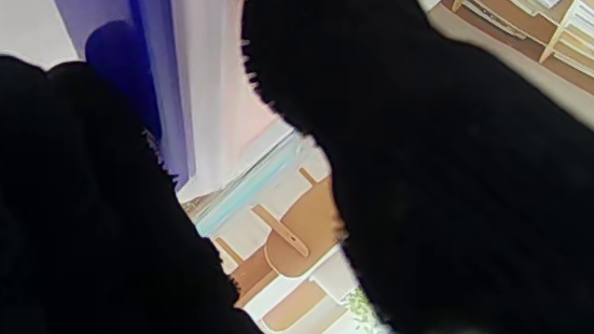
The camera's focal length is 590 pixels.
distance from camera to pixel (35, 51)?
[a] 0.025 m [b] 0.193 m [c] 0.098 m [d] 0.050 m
[b]
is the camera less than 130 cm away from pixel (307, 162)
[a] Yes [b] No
[a]
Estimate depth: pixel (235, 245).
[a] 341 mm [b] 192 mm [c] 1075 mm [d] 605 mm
[d]
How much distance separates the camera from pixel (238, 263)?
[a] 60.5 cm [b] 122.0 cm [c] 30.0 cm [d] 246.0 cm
[a]
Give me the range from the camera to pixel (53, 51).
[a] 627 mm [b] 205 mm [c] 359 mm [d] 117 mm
[b]
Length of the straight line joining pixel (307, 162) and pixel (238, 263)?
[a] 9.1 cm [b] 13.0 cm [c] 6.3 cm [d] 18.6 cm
[b]
